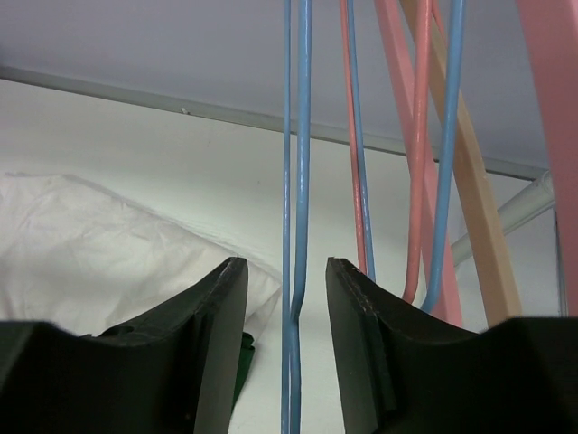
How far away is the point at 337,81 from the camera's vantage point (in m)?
0.476

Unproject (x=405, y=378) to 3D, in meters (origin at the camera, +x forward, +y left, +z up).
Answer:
(0.050, -0.017, -0.023)

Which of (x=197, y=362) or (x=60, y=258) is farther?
(x=60, y=258)

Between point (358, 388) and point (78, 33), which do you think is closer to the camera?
point (358, 388)

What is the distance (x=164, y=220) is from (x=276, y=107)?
24.2 cm

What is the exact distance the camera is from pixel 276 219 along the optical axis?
51.2 centimetres

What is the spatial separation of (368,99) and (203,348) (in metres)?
0.480

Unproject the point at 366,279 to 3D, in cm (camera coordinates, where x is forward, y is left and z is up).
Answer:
(11.1, -2.5, -2.0)

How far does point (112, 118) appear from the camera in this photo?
56.7cm

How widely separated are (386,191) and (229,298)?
466mm

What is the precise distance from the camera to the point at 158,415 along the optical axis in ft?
0.182

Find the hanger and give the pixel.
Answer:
[304, 136]

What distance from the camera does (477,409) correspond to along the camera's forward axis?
0.038 meters

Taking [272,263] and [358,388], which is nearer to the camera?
[358,388]

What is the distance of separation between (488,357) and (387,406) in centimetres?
3.3

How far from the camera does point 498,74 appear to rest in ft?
1.340

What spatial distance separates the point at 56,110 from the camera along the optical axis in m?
0.570

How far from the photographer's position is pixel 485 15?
35.0cm
